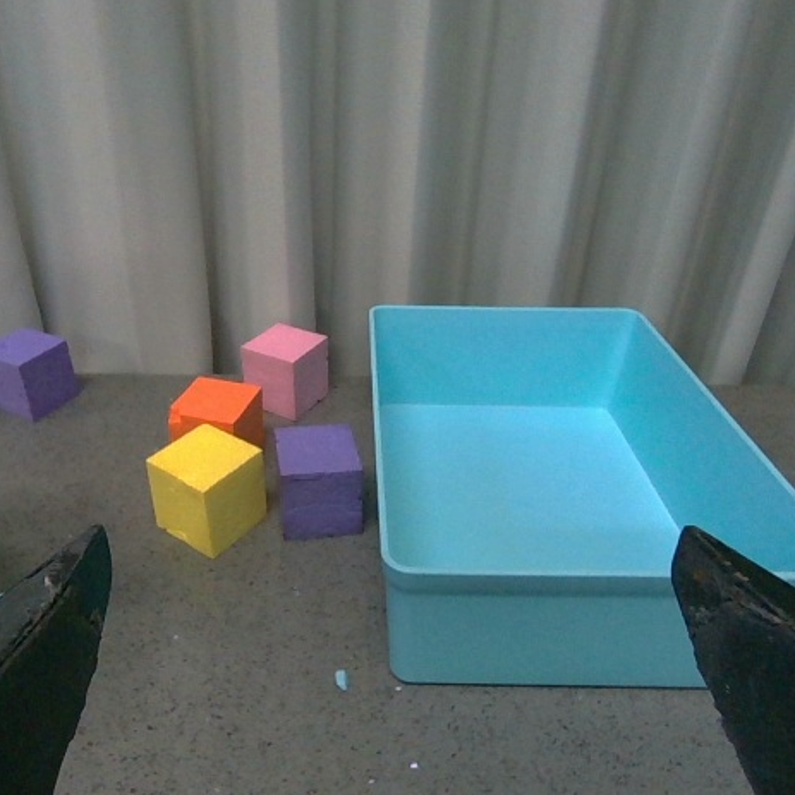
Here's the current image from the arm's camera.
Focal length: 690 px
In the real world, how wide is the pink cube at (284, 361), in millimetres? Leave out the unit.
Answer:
81
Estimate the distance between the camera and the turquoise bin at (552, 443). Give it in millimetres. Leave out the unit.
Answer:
603
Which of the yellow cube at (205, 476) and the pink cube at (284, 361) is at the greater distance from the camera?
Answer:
pink cube
